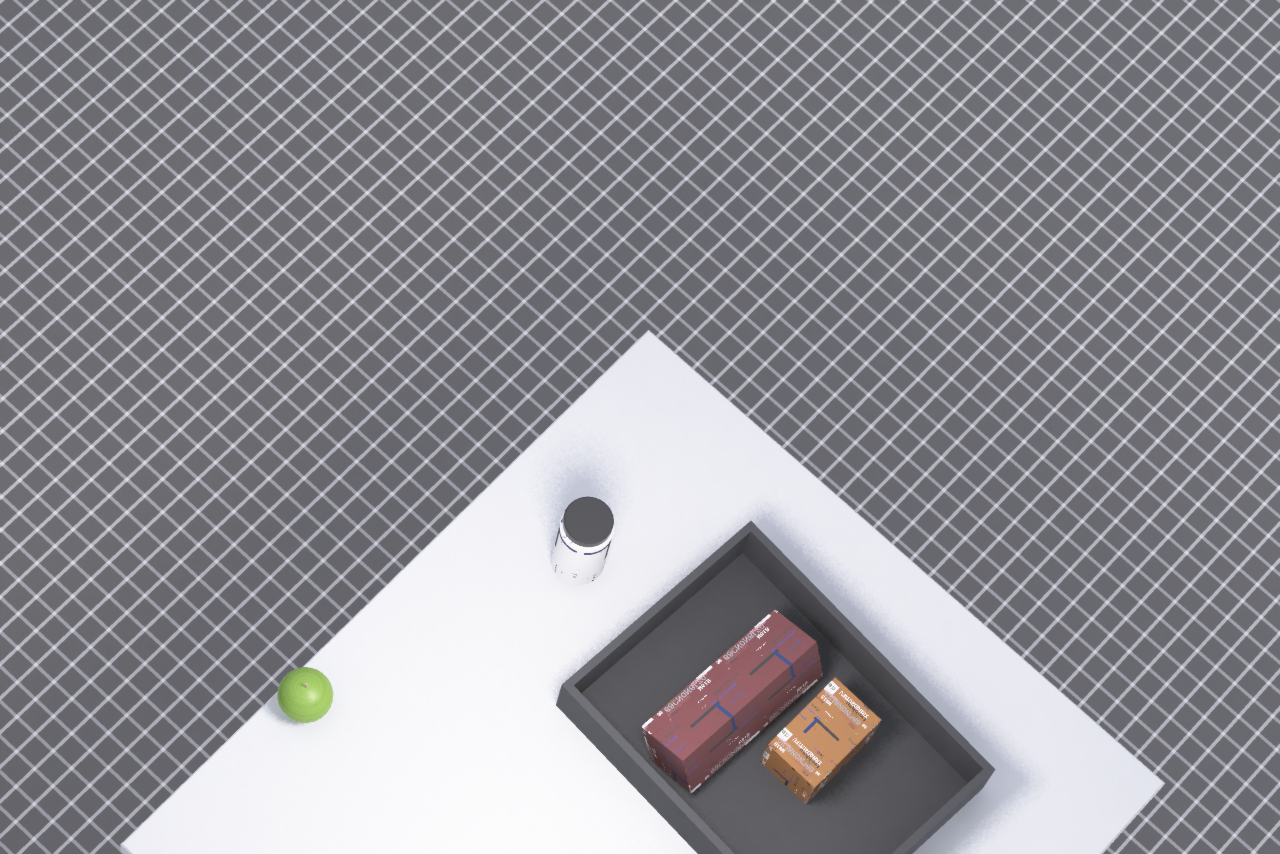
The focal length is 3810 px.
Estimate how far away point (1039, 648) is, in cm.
524.8
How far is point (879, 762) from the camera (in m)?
4.366
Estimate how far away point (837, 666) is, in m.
4.404
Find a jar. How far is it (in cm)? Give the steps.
Position in the image: (583, 541)
Edges: (557, 534), (609, 547)
Apparent size = √((609 − 557)² + (547 − 534)²) = 54 px
True size ≈ 6.0 cm
Depth = focal length × true size ÷ apparent size = 3810 × 6.0 ÷ 54 = 423.3 cm
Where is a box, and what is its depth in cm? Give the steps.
Position in the image: (732, 700)
Edges: (659, 766), (806, 634)
Apparent size = √((806 − 659)² + (766 − 634)²) = 198 px
True size ≈ 22.5 cm
Depth = focal length × true size ÷ apparent size = 3810 × 22.5 ÷ 198 = 433.0 cm
